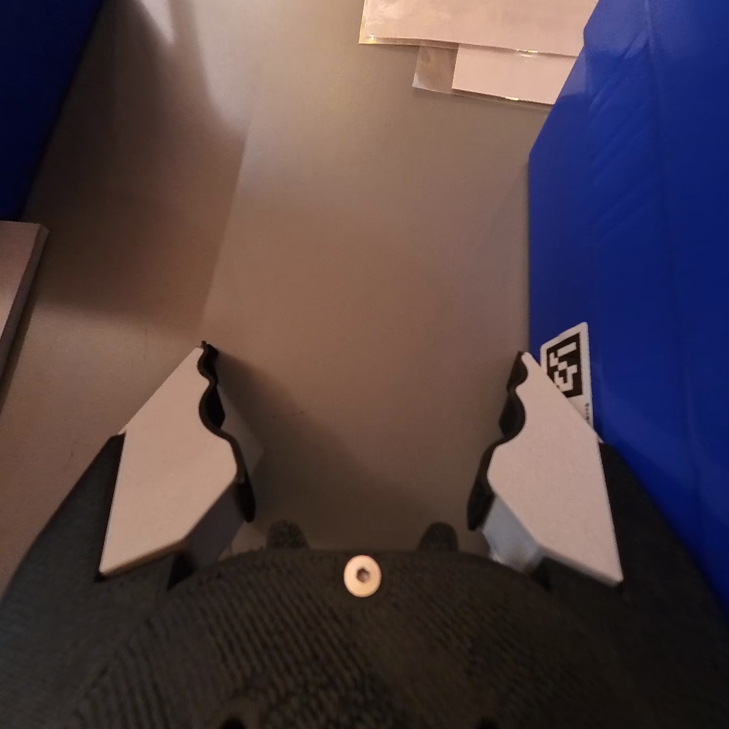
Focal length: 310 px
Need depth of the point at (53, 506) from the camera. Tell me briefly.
Somewhere near 12.9 cm.
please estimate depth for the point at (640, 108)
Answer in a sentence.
It's about 8.4 cm away.
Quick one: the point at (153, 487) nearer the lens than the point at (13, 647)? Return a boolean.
false
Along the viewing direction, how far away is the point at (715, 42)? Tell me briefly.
Close to 6.3 cm.
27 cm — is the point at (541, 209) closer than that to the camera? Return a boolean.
true
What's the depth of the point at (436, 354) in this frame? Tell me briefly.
Depth: 14.5 cm.
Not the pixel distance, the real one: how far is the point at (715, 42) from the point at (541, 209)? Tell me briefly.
approx 8.1 cm
